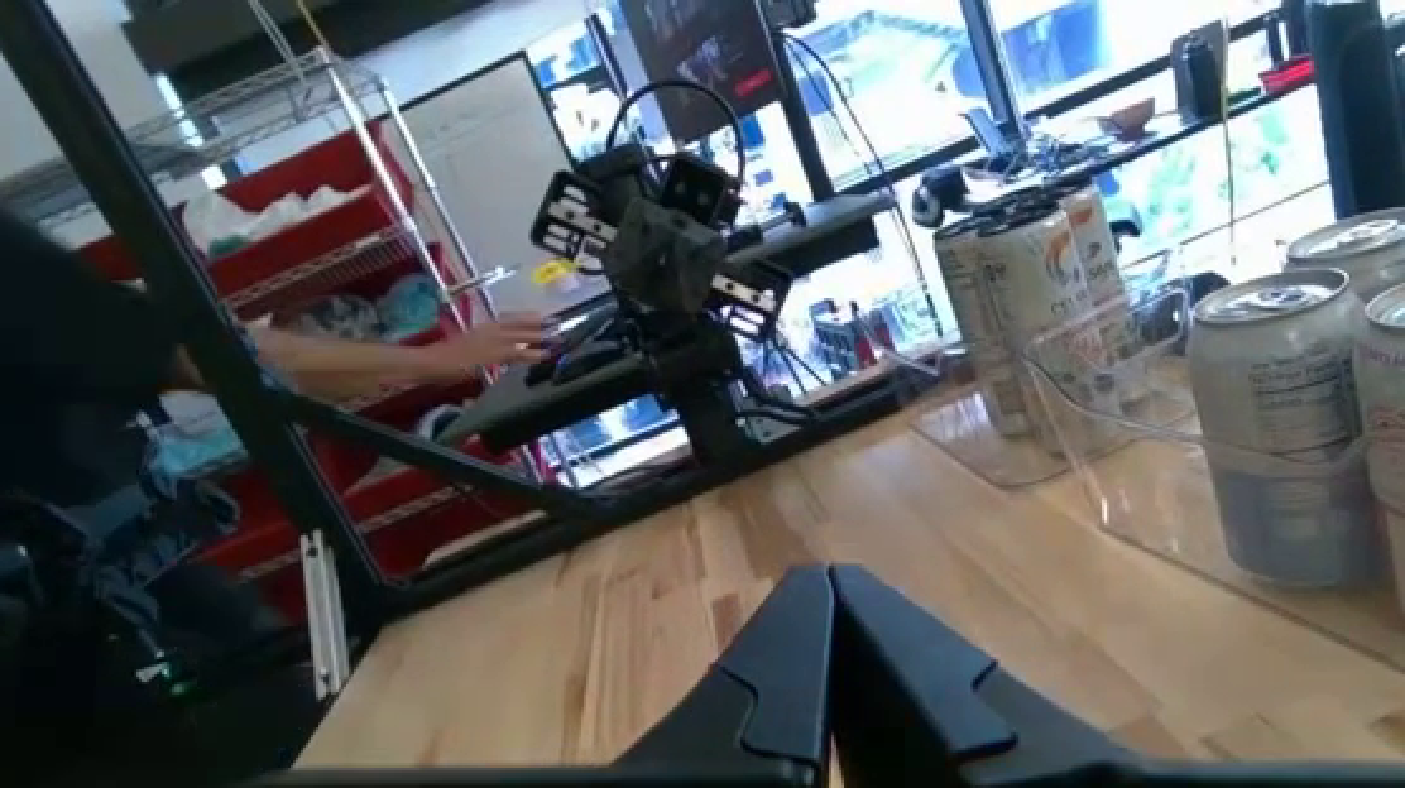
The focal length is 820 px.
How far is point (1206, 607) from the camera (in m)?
0.36
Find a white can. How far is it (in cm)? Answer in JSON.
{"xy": [1386, 248], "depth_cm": 32.8}
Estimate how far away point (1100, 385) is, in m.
0.54
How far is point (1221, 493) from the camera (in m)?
0.35
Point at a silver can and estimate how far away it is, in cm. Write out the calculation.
Location: (991, 357)
Edges: (959, 223), (1004, 435)
Apparent span = √((1004 - 959)² + (435 - 223)²) = 217 px
True span ≈ 15.7 cm
Distance = focal length × true span / apparent span = 820 × 15.7 / 217 = 59.3 cm
